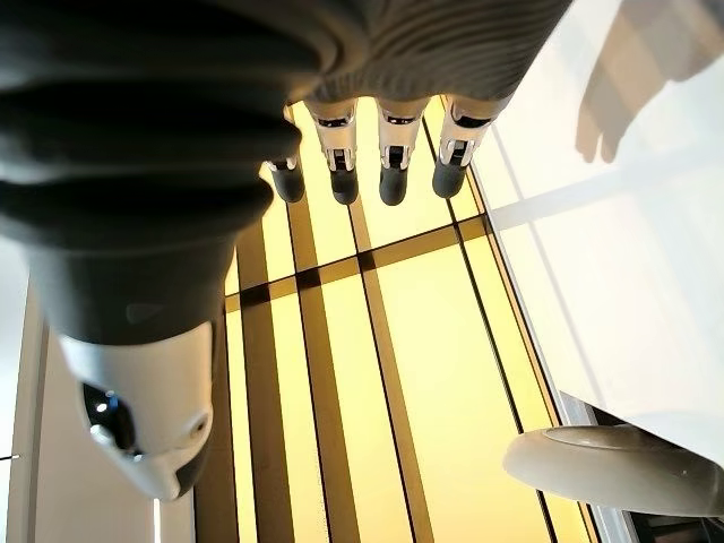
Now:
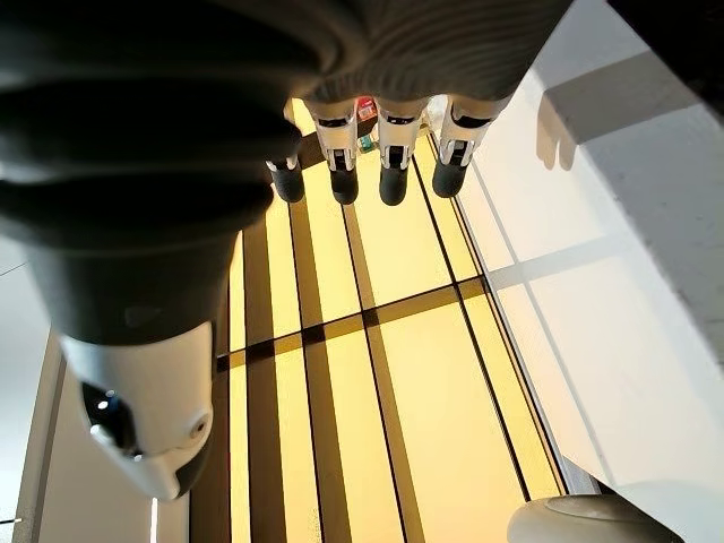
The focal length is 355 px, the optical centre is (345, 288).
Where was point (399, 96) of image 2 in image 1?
on the gripper
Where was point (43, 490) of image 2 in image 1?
[39, 429]
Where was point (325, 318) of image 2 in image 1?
[319, 262]
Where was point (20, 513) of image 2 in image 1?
[17, 450]
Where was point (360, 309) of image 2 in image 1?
[355, 251]
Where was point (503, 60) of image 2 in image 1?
on the gripper
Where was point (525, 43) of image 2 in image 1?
on the gripper
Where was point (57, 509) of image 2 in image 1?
[55, 447]
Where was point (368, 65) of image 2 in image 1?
on the gripper
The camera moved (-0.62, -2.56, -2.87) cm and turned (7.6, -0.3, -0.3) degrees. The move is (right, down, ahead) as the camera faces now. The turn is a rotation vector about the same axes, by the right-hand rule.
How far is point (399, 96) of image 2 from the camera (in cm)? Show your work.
In image 1: it moves with the camera, so can't triangulate
Estimated depth ~ 8.9 cm
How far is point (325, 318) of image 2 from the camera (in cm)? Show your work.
In image 1: (319, 262)
Lens distortion: small
Corrected for the turn = (319, 262) rotated by (-7.6, 0.3, 0.3) degrees = (321, 309)
Parallax in y = 309 - 318 = -9 px, too small to triangulate
Estimated depth ~ 97.1 cm
